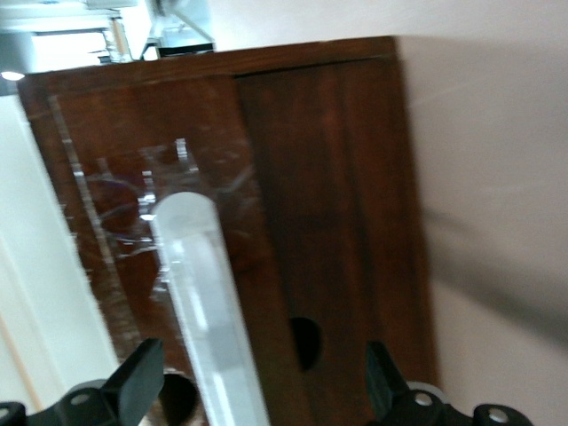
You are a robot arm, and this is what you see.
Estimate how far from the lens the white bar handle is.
~16.5 centimetres
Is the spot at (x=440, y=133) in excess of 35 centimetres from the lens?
no
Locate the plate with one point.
I'd need a view that shows the plate, and this one doesn't.
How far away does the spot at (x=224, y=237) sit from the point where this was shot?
~18.7 centimetres
